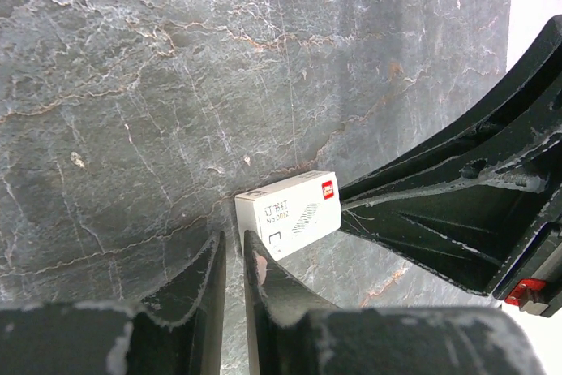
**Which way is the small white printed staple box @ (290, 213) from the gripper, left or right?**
right

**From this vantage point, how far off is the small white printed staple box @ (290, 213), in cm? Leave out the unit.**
16

